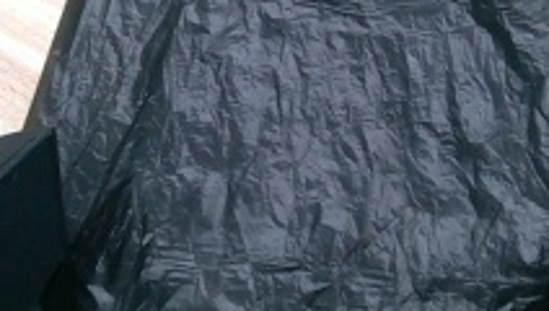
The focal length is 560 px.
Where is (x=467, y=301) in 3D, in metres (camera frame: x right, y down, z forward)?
(0.028, 0.021, 0.084)

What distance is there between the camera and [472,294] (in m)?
0.085

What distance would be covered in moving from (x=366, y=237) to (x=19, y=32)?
0.081 metres

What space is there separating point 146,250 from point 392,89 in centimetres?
4.8

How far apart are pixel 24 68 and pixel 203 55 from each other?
0.038 m

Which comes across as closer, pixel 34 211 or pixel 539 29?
pixel 34 211

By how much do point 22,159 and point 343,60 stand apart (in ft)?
0.176

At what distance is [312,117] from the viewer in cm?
9.4

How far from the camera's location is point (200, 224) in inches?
3.47

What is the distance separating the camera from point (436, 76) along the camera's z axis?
9.6cm

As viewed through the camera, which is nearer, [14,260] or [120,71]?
[14,260]

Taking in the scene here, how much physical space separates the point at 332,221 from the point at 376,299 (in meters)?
0.013

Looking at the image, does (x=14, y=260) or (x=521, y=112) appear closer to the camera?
(x=14, y=260)

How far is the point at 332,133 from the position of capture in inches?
3.68

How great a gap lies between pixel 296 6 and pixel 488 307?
59 millimetres

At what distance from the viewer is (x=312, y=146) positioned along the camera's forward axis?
9.3 cm

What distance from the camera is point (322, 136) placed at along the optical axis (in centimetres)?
9.3

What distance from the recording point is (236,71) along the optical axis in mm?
97

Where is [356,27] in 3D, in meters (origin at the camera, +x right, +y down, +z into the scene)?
(0.015, -0.023, 0.100)

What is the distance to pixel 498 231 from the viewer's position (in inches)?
3.45

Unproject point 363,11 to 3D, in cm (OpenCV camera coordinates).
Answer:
(1.6, -2.6, 10.1)
